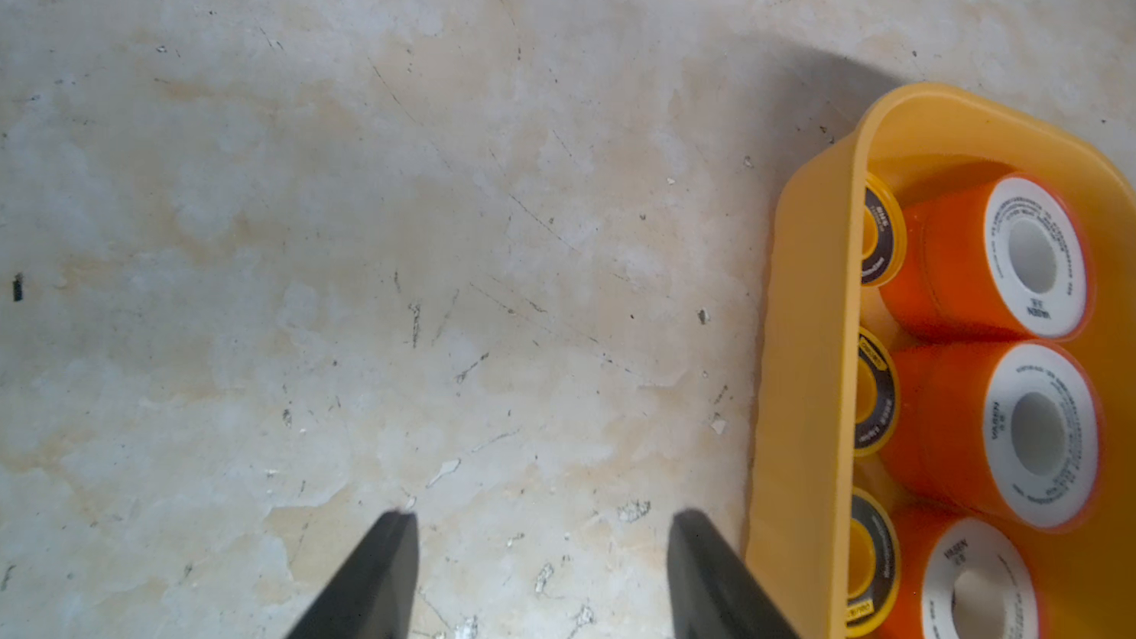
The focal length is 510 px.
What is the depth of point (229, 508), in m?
0.180
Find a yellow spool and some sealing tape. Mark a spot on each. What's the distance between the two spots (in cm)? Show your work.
Yellow spool: at (873, 575), depth: about 21.0 cm
Sealing tape: at (995, 273), depth: about 21.7 cm
Offset across the image: about 12.9 cm
Depth offset = 21.7 - 21.0 = 0.7 cm
Total distance = sqrt(offset across the image^2 + depth offset^2) = sqrt(12.9^2 + 0.7^2) = 12.9 cm
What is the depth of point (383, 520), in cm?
8.2
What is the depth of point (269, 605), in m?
0.178
